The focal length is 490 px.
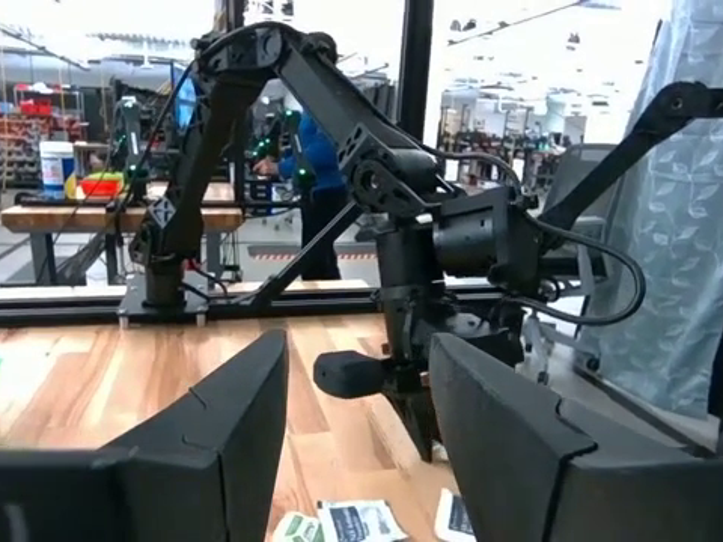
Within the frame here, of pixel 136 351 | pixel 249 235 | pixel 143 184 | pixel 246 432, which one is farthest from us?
pixel 249 235

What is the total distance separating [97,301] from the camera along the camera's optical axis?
2.337 ft

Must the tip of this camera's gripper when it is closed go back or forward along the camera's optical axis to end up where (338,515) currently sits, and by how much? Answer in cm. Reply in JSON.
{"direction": "forward", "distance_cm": 24.8}

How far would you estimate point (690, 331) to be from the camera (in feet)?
7.189

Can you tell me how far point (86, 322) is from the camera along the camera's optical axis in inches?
26.28

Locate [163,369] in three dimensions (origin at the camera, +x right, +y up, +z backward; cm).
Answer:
(-23.5, -11.7, -55.9)

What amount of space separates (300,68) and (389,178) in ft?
0.513

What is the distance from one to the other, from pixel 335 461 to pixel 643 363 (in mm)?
2356

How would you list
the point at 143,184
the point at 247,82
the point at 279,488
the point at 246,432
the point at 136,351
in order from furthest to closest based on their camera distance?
the point at 143,184 → the point at 136,351 → the point at 247,82 → the point at 279,488 → the point at 246,432

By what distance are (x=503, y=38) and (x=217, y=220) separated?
401.3 centimetres

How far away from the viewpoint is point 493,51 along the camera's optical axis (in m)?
4.653

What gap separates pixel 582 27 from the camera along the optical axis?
179.71 inches

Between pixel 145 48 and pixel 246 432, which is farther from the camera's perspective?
pixel 145 48

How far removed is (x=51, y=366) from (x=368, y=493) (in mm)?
408

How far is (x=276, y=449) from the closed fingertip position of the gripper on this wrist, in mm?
31

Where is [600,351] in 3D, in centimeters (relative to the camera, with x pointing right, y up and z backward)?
(119.0, -40.4, -252.7)

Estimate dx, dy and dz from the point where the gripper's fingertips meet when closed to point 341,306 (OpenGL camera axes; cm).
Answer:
(-3.5, -3.6, -66.1)

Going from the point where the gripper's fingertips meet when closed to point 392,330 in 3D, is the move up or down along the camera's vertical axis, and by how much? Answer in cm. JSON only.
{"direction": "down", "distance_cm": 3.3}

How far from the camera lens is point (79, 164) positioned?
185.3 centimetres

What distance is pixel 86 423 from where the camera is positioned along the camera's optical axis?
44.5cm

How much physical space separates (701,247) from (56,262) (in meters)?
2.614

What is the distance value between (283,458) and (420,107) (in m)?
0.519

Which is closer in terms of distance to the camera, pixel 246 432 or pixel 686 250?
pixel 246 432

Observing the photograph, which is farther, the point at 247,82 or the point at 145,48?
the point at 145,48

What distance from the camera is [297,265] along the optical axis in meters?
0.728

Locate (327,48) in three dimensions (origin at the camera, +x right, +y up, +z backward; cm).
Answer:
(-3.5, 22.7, -49.7)

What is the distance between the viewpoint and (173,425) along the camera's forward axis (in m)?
0.062
